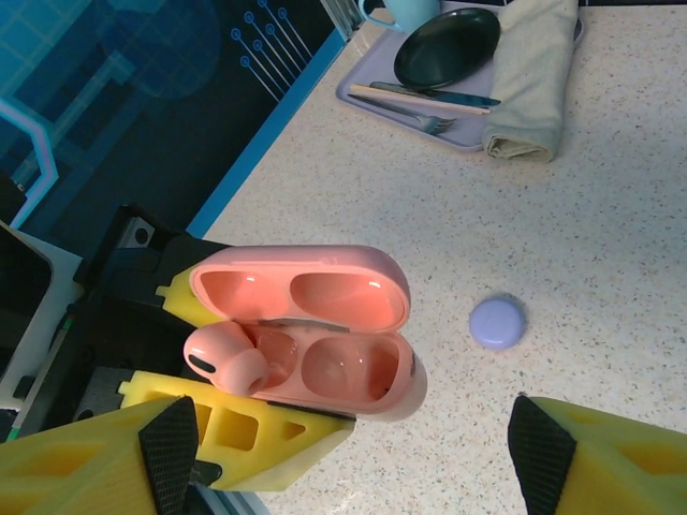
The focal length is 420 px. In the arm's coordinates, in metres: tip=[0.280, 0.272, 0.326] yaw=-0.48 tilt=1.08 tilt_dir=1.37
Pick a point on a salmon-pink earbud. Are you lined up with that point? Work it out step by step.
Salmon-pink earbud: pixel (220, 353)
Spot straight below the gripper: (533, 488)
Error right in the picture ≈ -0.035 m
Error up in the picture ≈ 0.018 m
Picture right, in the arm's axes = (cos(yaw), sin(yaw)) = (cos(-0.48), sin(-0.48)) = (0.887, -0.462)
Picture up, in the arm's axes = (-sin(yaw), cos(yaw)) = (0.462, 0.887)
Move = error right × picture right + error up × picture up = -0.035 × (0.887, -0.462) + 0.018 × (0.462, 0.887) = (-0.023, 0.032) m
Goal = tip + move = (0.280, 0.272) + (-0.023, 0.032) = (0.257, 0.304) m
Distance to move = √((-0.023)² + 0.032²) = 0.039 m
Lined up (within 0.02 m)? 0.039 ≥ 0.02, so no
